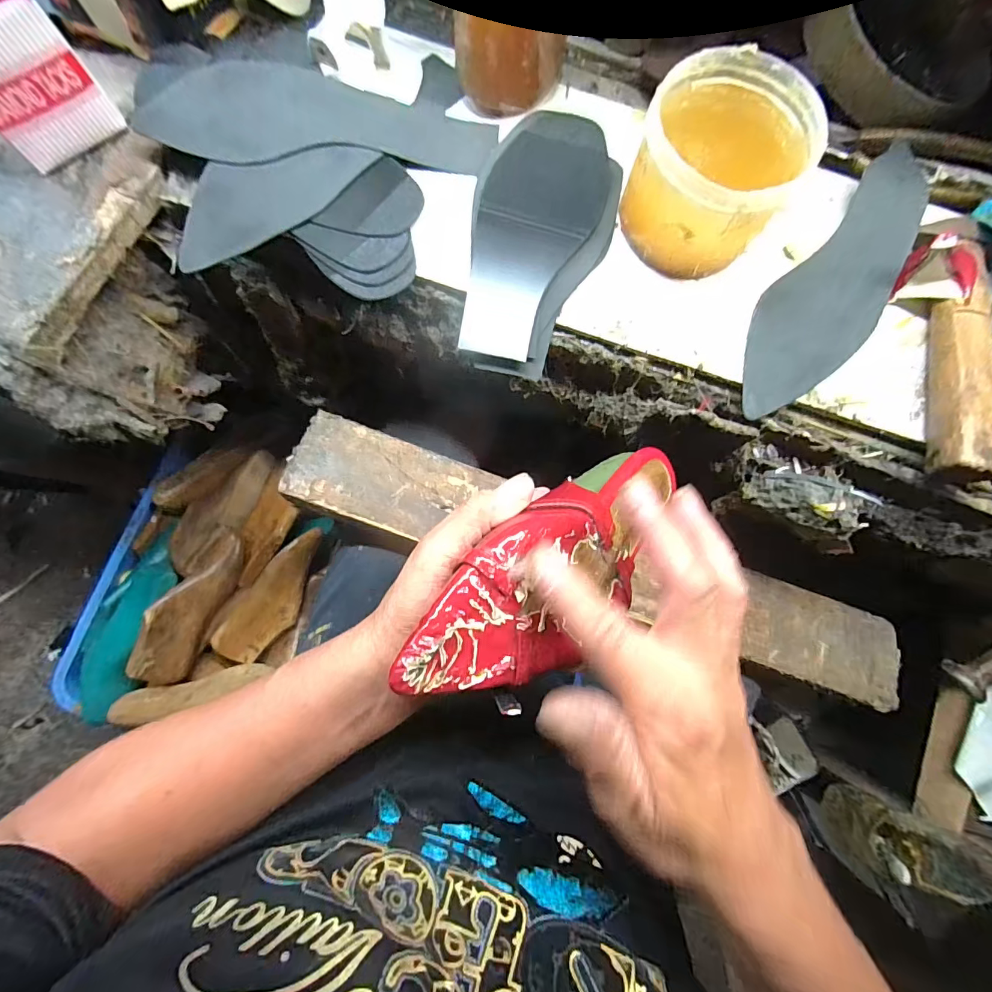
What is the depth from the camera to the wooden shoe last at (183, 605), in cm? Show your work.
Edge pixels: (228, 532), (147, 686)
Real size across the view: about 25.4 cm
Apparent size = sqrt((228 - 147)^2 + (686 - 532)^2) = 174 px
Focal length: about 450 px
Depth = focal length * real size / apparent size = 450 * 25.4 / 174 = 65.7 cm
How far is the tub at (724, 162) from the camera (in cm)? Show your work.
Edge pixels: (799, 71), (631, 250)
Real size across the view: about 16.6 cm
Apparent size = sqrt((799 - 631)^2 + (250 - 71)^2) = 245 px
Depth = focal length * real size / apparent size = 450 * 16.6 / 245 = 30.5 cm
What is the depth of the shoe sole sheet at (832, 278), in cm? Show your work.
Edge pixels: (927, 182), (742, 409)
Real size across the view: about 21.1 cm
Apparent size = sqrt((927 - 742)^2 + (409 - 182)^2) = 293 px
Depth = focal length * real size / apparent size = 450 * 21.1 / 293 = 32.4 cm
